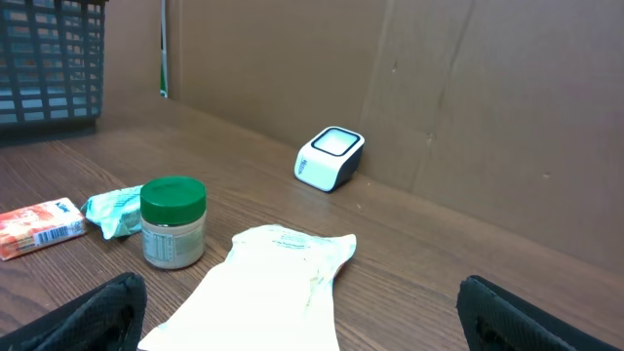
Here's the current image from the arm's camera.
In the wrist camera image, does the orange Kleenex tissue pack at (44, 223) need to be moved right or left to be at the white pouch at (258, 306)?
right
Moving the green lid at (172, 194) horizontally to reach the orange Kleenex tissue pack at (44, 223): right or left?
left
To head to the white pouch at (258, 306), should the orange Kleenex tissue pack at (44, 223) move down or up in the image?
down
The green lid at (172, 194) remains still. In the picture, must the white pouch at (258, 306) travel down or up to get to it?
up
